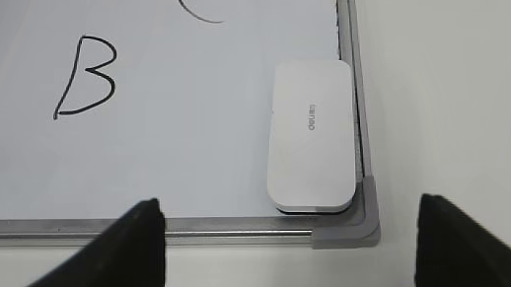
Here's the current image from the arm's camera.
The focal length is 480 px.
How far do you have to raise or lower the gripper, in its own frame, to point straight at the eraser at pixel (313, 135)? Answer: The gripper should go 2.9in down.
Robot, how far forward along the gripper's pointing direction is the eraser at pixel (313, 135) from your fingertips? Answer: Something like 8.2in.
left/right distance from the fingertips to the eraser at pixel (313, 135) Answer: About 0.8in right, I think.
